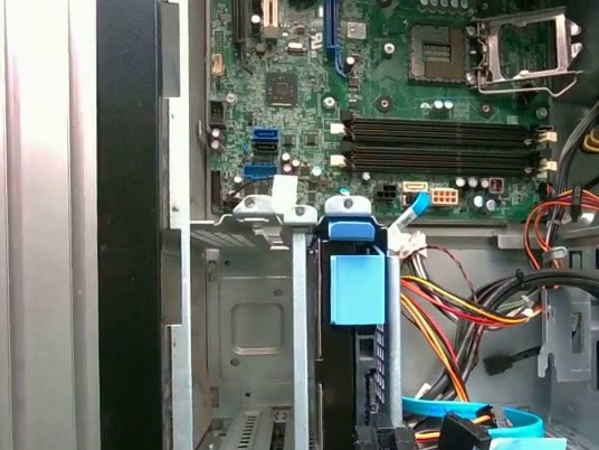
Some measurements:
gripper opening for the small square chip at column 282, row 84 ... 0.9 inches
